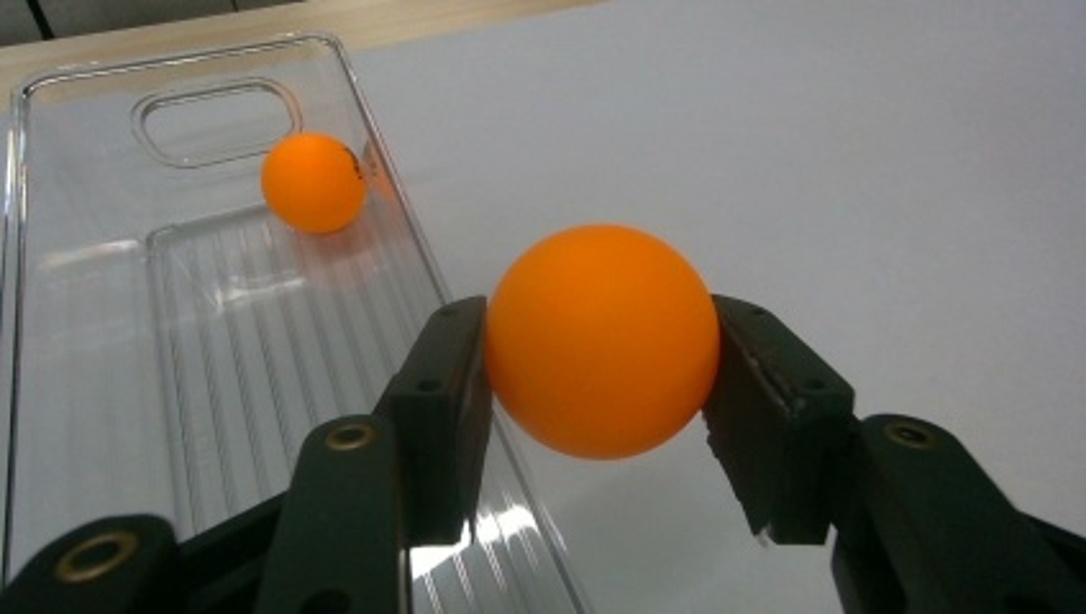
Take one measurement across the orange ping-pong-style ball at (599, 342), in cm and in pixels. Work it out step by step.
Actual span ~ 3.4 cm
Endpoints: (485, 342), (718, 342)
Span in pixels = 718 - 485 = 233 px
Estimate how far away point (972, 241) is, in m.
0.273
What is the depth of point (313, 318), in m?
0.223
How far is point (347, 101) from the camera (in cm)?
22.5
